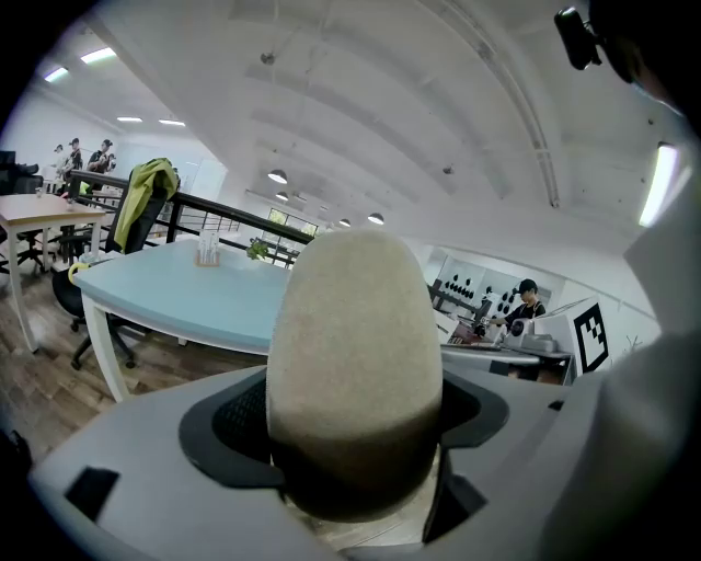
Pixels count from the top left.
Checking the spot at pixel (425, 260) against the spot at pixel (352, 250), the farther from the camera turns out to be the spot at pixel (425, 260).
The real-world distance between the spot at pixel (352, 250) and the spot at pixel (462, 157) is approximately 3.9 m.
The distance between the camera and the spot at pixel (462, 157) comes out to 2.3 m.
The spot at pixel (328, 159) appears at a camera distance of 4.0 m.
